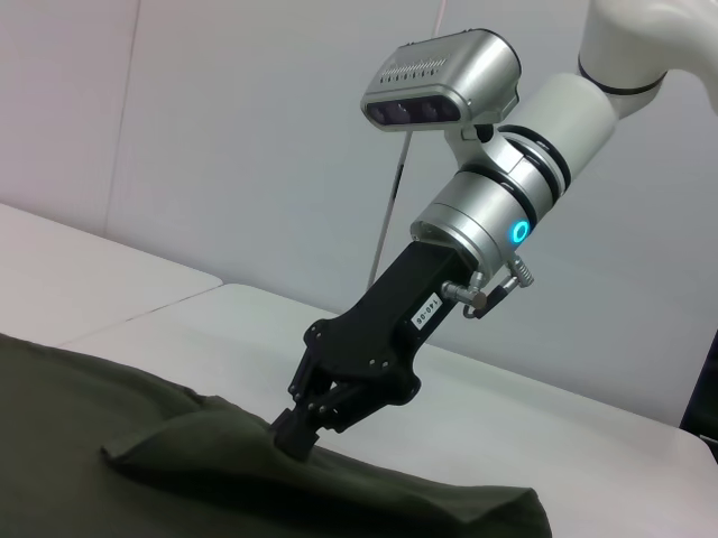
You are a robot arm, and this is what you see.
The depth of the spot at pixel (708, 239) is 73.6 cm.
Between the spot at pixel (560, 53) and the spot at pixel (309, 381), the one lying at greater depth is the spot at pixel (560, 53).
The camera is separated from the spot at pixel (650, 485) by 59.3 cm.
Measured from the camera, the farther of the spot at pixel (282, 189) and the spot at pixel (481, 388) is the spot at pixel (282, 189).
